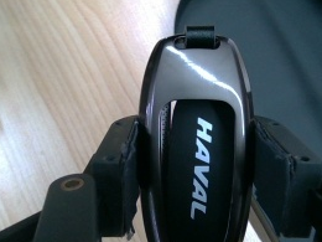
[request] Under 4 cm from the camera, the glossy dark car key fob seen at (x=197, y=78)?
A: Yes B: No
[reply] B: No
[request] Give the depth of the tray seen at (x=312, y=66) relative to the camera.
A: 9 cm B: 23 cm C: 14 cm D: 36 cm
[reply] B: 23 cm
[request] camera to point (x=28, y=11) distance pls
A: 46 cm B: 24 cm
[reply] B: 24 cm
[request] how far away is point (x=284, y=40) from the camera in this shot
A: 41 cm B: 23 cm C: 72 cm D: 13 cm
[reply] B: 23 cm
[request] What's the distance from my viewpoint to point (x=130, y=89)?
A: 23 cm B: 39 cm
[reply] A: 23 cm
